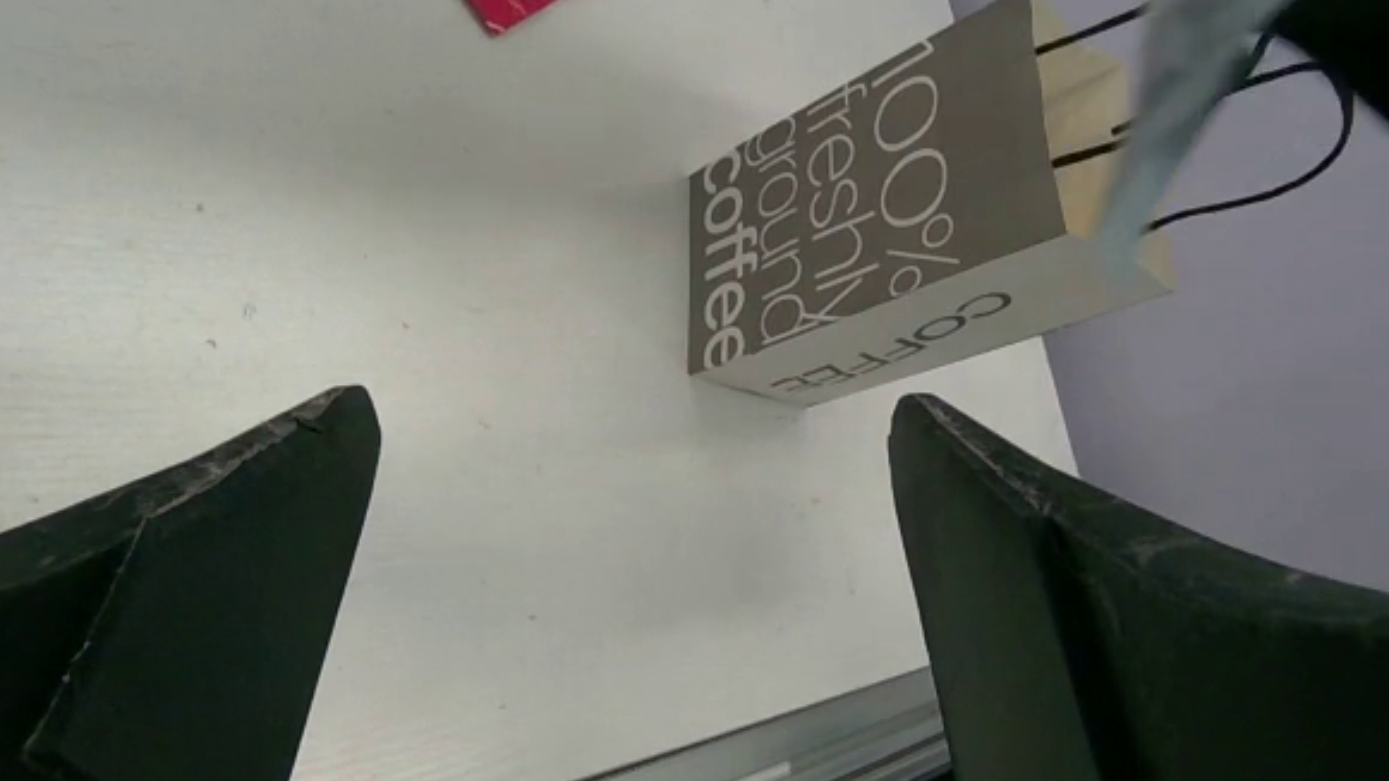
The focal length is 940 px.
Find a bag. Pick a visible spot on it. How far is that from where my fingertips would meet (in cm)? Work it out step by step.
Where the fingertips would meet: at (628, 412), depth ≈ 14.9 cm
Bag: at (889, 235), depth ≈ 42.8 cm
Ahead = object depth − fingertip depth = 42.8 − 14.9 = 27.9 cm
Right of the fingertips ≈ 10.9 cm
Down from the fingertips ≈ -4.9 cm
Distance = √(ahead² + right² + down²) = √(27.9² + 10.9² + (-4.9)²) = 30.4 cm
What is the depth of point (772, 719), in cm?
48.2
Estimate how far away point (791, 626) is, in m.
0.507
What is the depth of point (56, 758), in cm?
7.3
